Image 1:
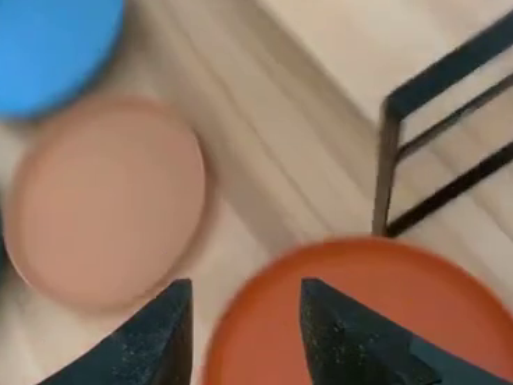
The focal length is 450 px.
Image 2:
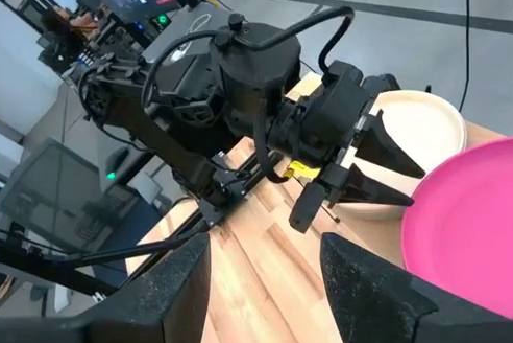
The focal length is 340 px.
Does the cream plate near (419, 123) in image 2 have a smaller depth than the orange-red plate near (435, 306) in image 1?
no
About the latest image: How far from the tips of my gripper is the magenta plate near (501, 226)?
31.5cm
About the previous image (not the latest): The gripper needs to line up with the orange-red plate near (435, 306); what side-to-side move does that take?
right: 13.2cm
